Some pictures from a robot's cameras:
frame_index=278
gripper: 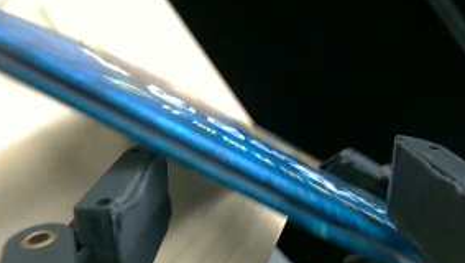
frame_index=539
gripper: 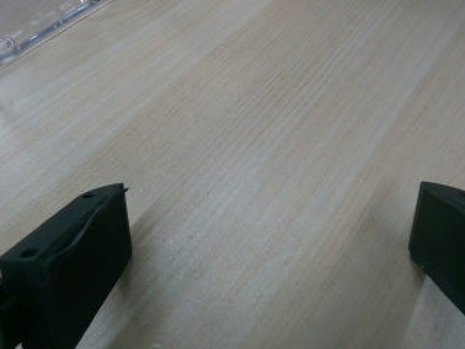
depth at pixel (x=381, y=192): 5 in.
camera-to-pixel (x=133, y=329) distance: 4 in.
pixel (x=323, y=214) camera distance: 4 in.
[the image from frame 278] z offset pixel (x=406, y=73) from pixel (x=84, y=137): 25 in.
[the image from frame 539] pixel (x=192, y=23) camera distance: 7 in.
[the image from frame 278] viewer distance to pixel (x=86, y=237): 3 in.
